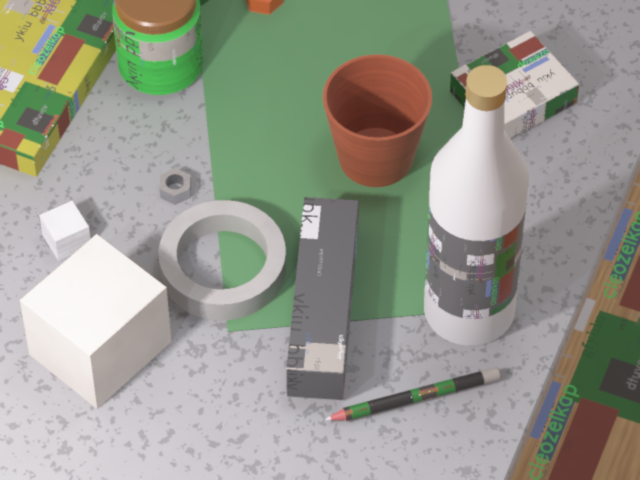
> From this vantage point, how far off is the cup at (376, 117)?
approximately 2.31 metres
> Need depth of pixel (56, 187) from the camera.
approximately 2.29 metres
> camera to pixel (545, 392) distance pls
approximately 2.19 metres
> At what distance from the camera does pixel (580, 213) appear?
approximately 2.27 metres
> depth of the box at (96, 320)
approximately 2.12 metres
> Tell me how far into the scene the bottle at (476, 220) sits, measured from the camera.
approximately 2.05 metres
